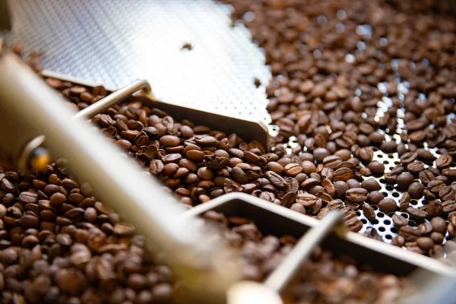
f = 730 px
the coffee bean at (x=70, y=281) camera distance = 255 millimeters
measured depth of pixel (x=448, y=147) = 353 millimeters
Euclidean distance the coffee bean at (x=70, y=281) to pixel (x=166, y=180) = 75 millimeters
